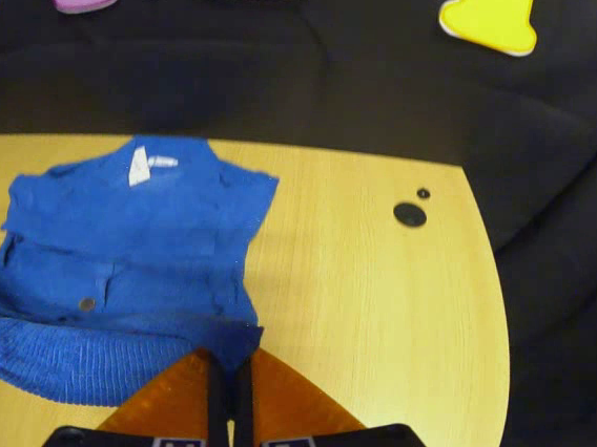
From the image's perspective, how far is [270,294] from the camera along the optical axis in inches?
16.62

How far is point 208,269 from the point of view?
0.437m

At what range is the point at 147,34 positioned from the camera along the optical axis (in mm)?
358

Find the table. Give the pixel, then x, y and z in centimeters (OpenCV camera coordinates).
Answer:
(377, 298), at (10.9, 11.1, 43.1)

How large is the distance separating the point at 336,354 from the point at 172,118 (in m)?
0.492

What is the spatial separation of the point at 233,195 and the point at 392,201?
26.1 cm

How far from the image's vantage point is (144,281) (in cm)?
41.0

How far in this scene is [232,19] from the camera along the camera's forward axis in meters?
0.348

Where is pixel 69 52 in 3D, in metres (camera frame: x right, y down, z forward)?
(-0.334, -0.307, 0.367)

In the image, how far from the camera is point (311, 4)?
1.075 feet

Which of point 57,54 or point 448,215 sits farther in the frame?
point 448,215

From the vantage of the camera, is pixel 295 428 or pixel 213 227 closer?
pixel 295 428

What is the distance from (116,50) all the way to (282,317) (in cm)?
48.6

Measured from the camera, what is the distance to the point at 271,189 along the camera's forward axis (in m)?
0.527

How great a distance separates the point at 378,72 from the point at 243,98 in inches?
8.39

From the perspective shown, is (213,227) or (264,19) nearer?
(264,19)

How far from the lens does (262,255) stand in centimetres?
45.9

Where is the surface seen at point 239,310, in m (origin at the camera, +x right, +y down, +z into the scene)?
(-0.069, 0.122, 0.399)
